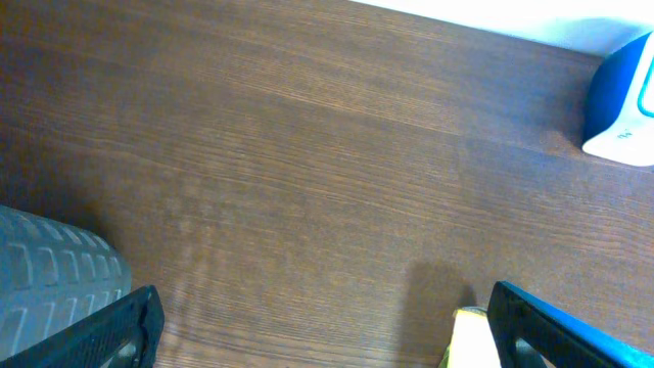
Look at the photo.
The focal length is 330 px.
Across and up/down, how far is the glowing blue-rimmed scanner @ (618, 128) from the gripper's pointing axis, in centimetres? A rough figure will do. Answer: 31 cm to the right, then 3 cm down
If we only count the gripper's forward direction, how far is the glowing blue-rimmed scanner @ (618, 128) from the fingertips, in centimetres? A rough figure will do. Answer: ~27 cm
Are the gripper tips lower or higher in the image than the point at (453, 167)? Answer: lower
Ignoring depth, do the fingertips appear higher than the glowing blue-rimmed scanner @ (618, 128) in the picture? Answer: no
